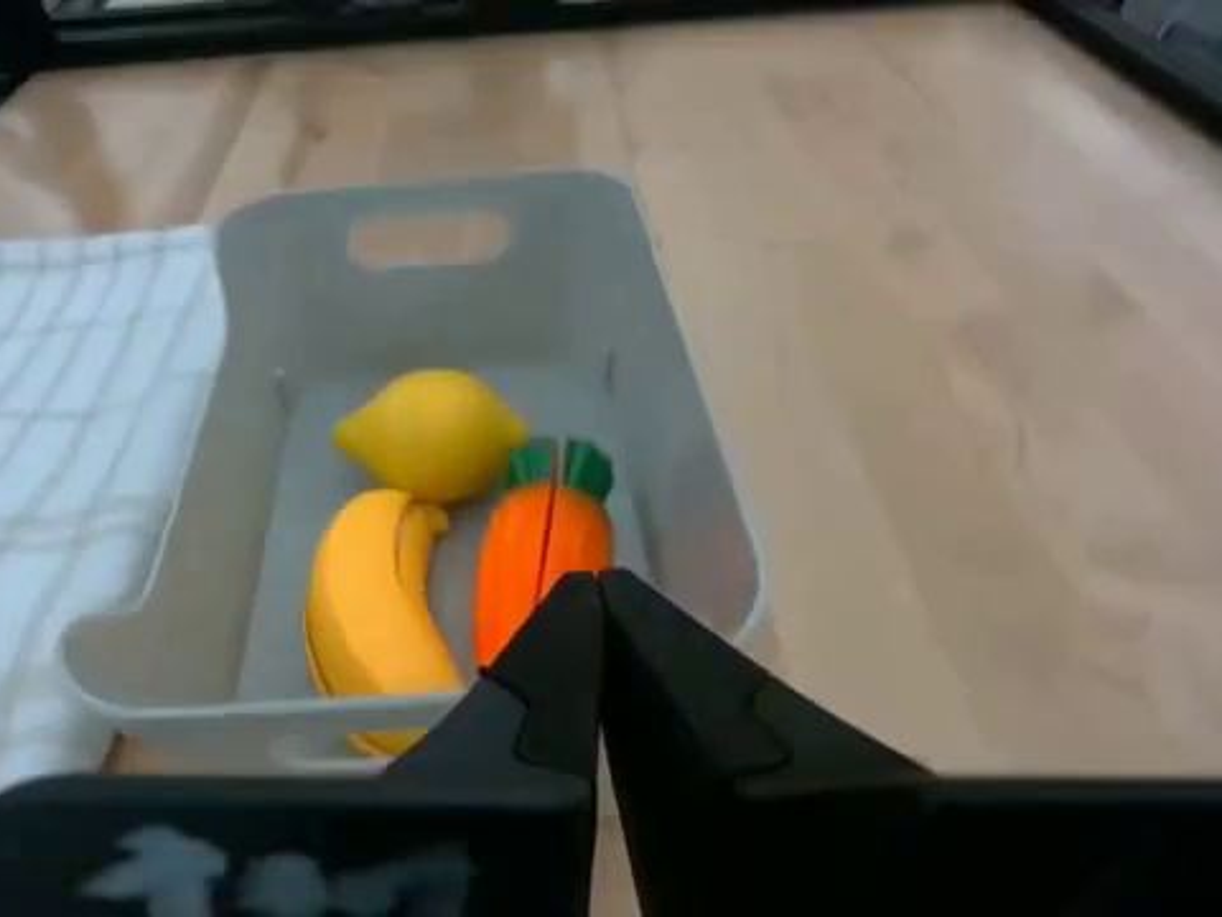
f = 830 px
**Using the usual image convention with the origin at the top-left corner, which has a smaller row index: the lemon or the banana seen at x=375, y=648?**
The lemon.

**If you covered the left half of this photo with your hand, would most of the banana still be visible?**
No.

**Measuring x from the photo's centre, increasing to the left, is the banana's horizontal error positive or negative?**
Positive.

